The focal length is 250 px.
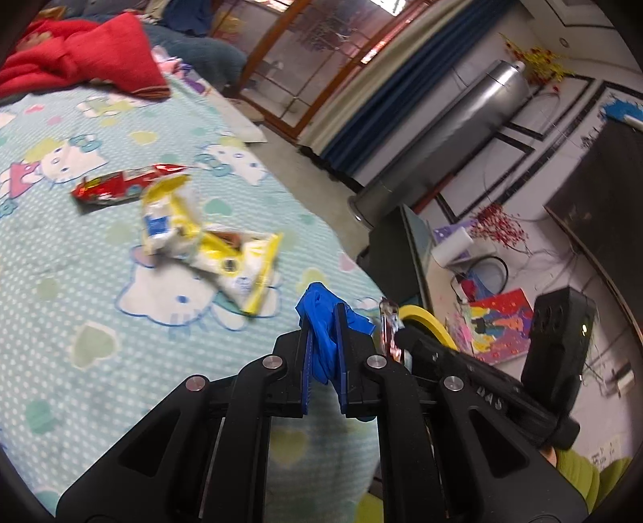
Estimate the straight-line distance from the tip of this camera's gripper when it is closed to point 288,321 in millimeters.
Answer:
65

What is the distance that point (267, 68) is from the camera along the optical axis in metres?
1.782

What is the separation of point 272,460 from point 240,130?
795 millimetres

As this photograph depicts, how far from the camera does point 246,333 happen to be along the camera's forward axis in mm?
158

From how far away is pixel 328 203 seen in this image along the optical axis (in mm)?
1723

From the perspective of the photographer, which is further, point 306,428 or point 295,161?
point 295,161

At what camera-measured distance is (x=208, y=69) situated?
1.201 meters

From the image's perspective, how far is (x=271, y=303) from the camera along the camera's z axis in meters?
0.188

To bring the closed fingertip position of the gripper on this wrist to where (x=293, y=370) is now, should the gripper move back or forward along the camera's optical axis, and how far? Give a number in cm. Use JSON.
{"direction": "back", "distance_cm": 5.6}

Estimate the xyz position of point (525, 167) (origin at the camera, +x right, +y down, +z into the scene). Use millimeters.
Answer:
(1236, -536, 1040)

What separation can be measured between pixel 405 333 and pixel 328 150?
191.6cm

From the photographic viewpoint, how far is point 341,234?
1.569 m

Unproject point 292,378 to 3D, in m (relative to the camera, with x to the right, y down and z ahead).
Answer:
(-0.009, 0.038, 0.071)

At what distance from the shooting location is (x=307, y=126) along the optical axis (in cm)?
202.4

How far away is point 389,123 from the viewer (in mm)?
1706

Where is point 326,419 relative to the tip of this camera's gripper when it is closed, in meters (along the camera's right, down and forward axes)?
(0.004, 0.079, 0.015)

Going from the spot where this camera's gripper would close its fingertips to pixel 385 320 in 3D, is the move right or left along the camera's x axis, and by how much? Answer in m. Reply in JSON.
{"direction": "right", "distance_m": 0.055}

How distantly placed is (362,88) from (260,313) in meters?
1.934

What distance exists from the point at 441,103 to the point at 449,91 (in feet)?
0.425

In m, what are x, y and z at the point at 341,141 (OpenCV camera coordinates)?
(0.159, -0.913, 1.818)

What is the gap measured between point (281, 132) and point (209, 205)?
2.107m

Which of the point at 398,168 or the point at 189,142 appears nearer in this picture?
the point at 189,142

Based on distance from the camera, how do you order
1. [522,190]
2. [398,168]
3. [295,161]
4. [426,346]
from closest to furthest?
[426,346], [522,190], [398,168], [295,161]

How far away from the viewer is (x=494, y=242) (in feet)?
3.423

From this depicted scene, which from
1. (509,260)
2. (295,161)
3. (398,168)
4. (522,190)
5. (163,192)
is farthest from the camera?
(295,161)

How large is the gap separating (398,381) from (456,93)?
2.272 m

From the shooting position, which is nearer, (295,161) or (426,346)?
(426,346)
